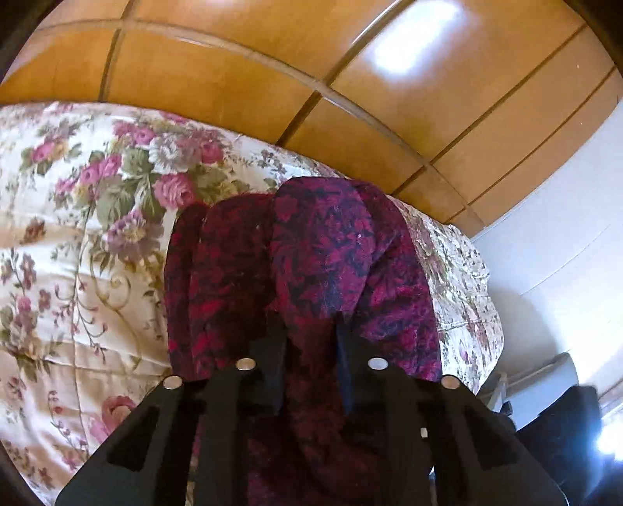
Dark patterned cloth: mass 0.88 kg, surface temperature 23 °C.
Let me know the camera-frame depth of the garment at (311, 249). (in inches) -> 4.9 in
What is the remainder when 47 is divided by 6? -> The remainder is 5.
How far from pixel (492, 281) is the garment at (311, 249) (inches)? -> 52.2 in
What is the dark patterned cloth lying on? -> It is lying on a quilted cover with a floral print.
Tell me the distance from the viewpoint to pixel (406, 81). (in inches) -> 14.2 in
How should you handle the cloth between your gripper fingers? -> I should grip it gently but firmly and lift it slowly so the fabric doesn't snag or pull.
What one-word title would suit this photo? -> Laundry
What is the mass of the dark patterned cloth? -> 0.88 kg
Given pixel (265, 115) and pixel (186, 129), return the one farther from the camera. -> Pixel (265, 115)
